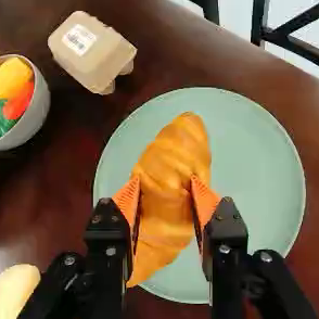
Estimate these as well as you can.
How wide must the gripper open to fit around the egg carton @ column 93, row 52? Use mm. -> 96
Which lies at the greater depth: the round pale green plate @ column 266, row 155 or the croissant @ column 175, row 166? -> round pale green plate
camera to the egg carton @ column 93, row 52 distance pls
Use mm. -> 375
